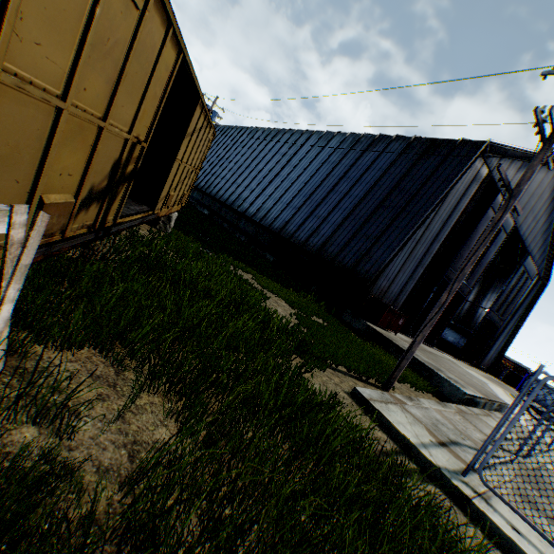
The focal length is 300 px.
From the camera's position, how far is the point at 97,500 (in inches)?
71.2

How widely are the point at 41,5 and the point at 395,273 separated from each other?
54.7 ft

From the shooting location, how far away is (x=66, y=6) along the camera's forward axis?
2.27 metres

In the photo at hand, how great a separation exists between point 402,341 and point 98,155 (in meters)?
15.1

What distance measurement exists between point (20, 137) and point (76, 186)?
4.05ft

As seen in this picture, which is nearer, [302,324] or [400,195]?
[302,324]

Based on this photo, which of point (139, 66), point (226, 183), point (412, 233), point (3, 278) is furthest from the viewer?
point (226, 183)

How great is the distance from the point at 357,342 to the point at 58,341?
9.62m

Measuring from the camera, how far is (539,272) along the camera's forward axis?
28.8 meters

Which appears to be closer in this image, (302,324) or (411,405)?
(411,405)

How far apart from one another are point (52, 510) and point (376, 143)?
22980 mm

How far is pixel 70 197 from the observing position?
3.52m

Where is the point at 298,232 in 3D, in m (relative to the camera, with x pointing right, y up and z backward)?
(1.44, 3.01, -20.39)

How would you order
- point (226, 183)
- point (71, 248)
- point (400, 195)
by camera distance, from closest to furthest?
point (71, 248), point (400, 195), point (226, 183)

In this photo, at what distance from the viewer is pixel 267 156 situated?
2918cm

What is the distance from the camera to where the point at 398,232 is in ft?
51.4

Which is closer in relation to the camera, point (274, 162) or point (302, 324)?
point (302, 324)

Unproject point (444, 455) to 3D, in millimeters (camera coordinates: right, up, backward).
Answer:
(2982, -3173, -5492)

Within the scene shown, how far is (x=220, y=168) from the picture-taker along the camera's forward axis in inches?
1363

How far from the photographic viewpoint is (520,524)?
4623mm

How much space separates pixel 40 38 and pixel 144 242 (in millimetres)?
4836

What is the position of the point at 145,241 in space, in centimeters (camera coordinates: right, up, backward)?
(-309, 85, -710)

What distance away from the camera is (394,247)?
15.4 metres
